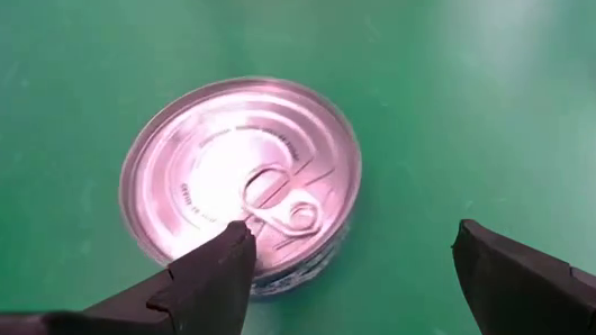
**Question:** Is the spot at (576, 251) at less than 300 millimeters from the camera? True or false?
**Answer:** True

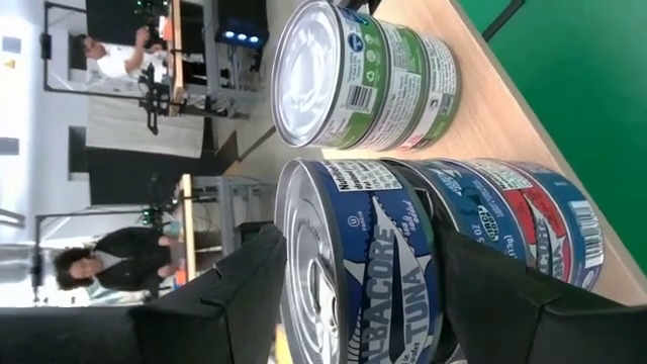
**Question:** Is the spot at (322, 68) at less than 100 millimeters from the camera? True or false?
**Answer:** False

